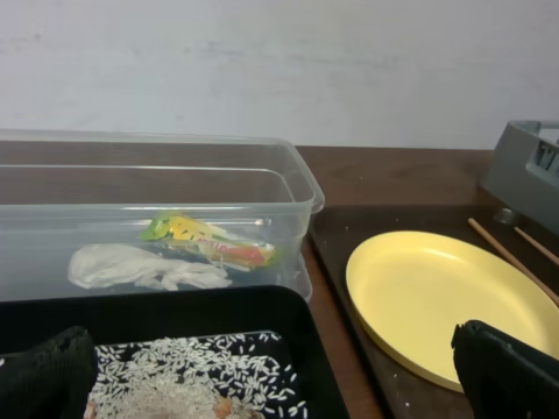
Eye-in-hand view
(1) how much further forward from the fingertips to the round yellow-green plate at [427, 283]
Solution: The round yellow-green plate at [427, 283]: 223 millimetres.
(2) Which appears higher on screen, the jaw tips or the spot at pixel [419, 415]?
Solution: In the image, the jaw tips appear higher than the spot at pixel [419, 415].
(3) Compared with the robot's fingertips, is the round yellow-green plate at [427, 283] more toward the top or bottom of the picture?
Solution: The round yellow-green plate at [427, 283] is nearer the top of the picture than the robot's fingertips.
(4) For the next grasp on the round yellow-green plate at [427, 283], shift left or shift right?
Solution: Should be right.
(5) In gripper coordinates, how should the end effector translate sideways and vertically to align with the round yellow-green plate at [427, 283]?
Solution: Move 150 millimetres right and 150 millimetres down.
